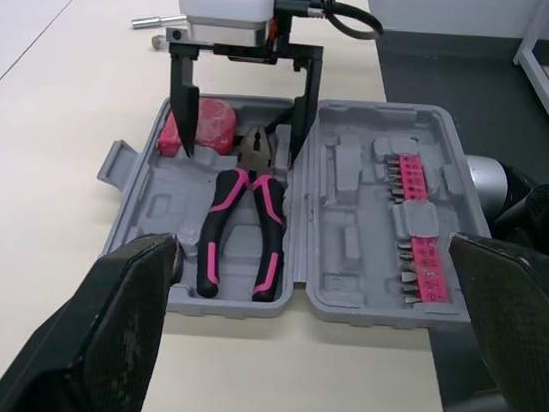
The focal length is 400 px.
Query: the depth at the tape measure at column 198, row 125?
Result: The camera is 32.0 centimetres from the tape measure at column 198, row 125.
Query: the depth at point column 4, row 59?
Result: The camera is 42.6 centimetres from point column 4, row 59.
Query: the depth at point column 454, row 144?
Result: The camera is 29.8 centimetres from point column 454, row 144.
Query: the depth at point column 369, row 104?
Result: The camera is 33.6 centimetres from point column 369, row 104.
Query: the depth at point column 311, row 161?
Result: The camera is 30.4 centimetres from point column 311, row 161.
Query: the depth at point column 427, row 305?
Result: The camera is 22.6 centimetres from point column 427, row 305.
